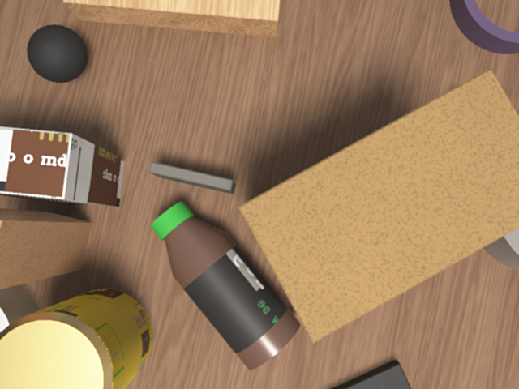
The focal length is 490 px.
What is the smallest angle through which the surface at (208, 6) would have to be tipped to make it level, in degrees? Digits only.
0
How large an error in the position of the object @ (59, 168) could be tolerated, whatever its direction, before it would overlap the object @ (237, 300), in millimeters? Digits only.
35
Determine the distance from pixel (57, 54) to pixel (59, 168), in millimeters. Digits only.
119
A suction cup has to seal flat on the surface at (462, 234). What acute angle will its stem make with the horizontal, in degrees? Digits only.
90
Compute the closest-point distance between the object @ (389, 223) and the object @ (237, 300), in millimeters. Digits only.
7
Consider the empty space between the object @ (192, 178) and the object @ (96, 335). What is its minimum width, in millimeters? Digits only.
93
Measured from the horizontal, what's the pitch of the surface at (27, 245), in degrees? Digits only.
90
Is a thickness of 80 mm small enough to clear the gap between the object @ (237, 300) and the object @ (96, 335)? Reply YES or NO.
NO
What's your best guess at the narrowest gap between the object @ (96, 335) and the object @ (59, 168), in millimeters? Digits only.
64
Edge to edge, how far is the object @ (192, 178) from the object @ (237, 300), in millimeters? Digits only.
15
